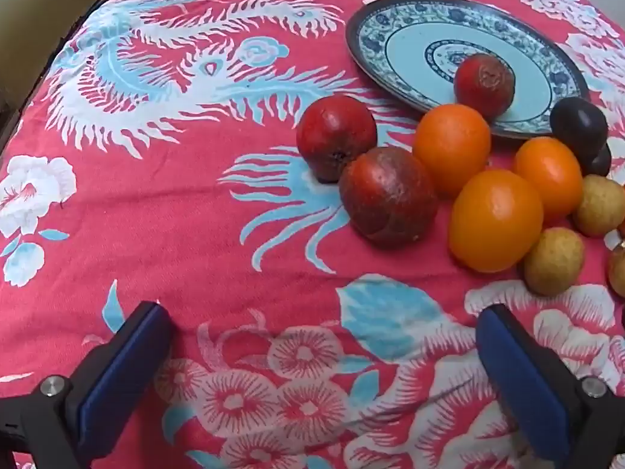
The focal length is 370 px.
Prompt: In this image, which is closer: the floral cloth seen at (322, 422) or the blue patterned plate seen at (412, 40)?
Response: The floral cloth, by the look of it.

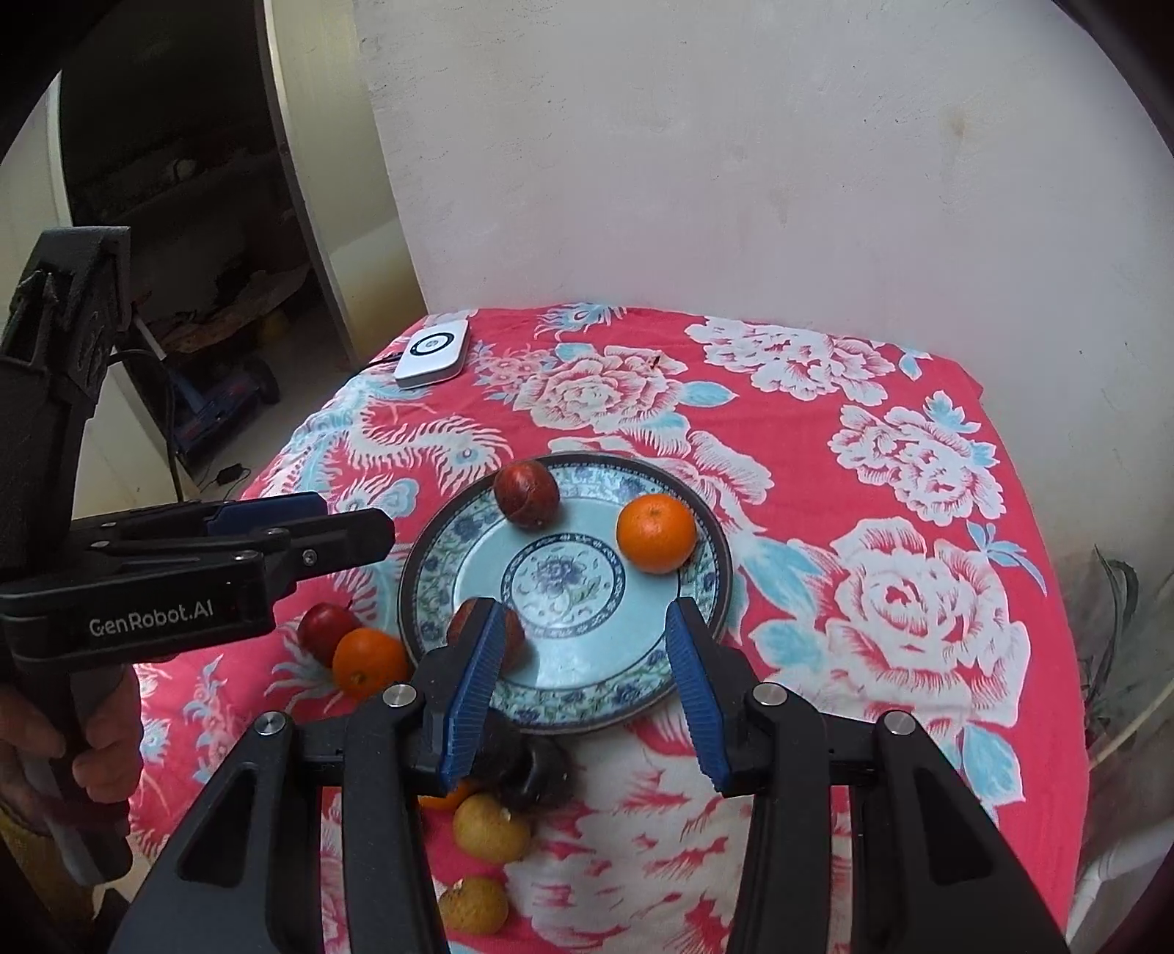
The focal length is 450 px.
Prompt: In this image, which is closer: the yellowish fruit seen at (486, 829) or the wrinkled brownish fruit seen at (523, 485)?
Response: The yellowish fruit, by the look of it.

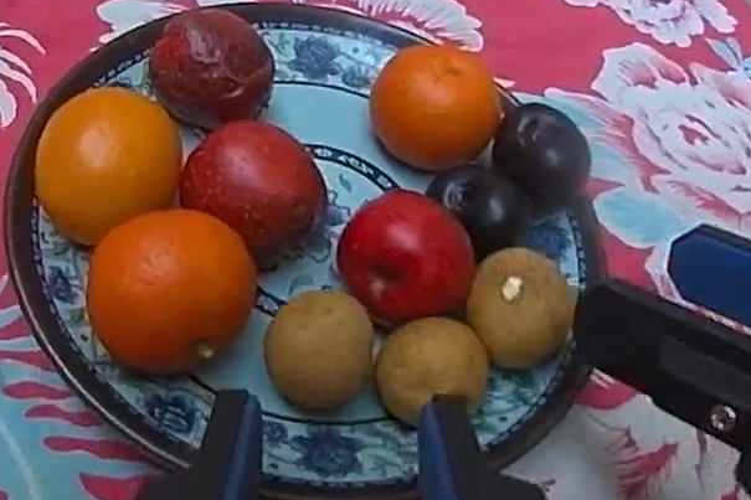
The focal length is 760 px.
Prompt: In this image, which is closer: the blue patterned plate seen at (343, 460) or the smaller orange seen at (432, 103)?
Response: The blue patterned plate, by the look of it.

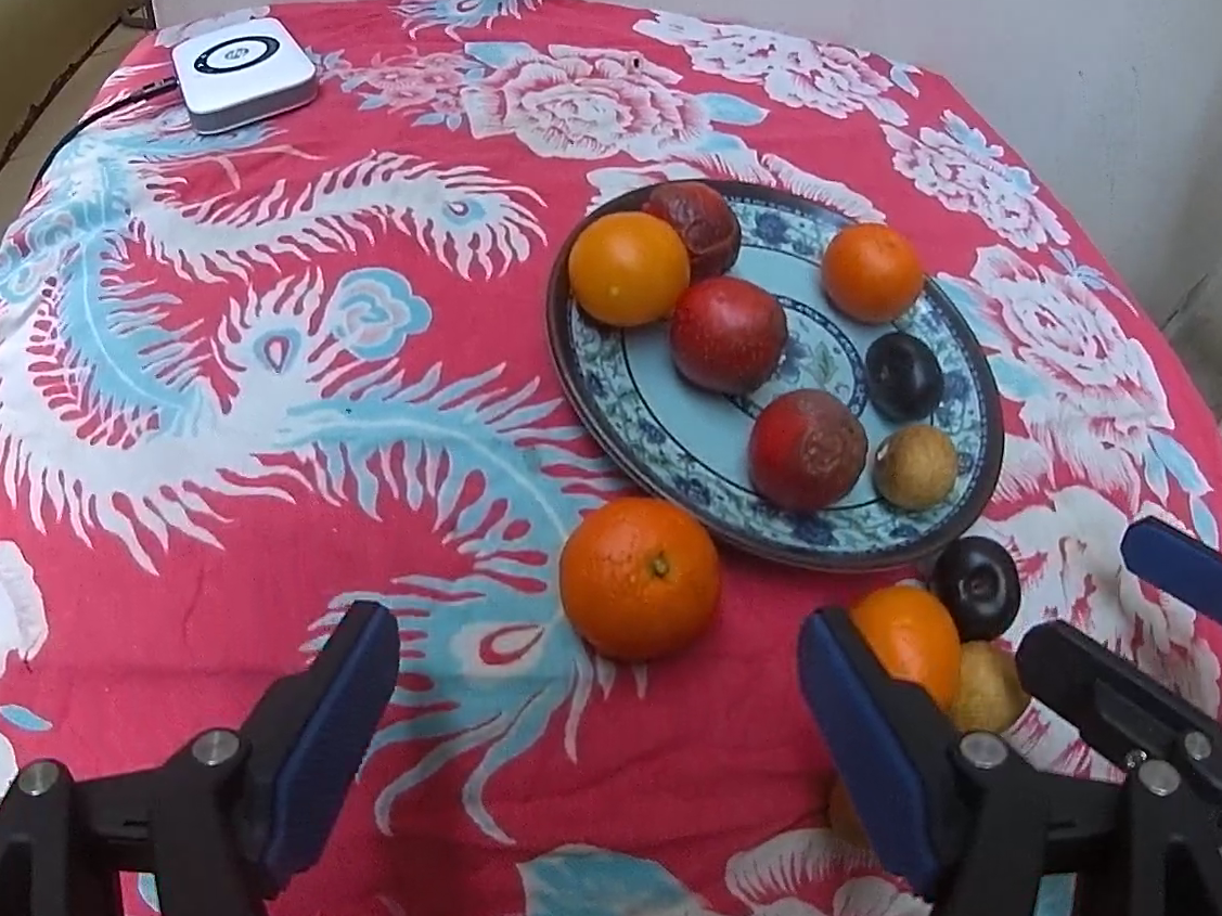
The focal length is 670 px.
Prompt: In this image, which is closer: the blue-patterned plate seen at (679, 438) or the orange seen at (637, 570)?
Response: The orange, by the look of it.

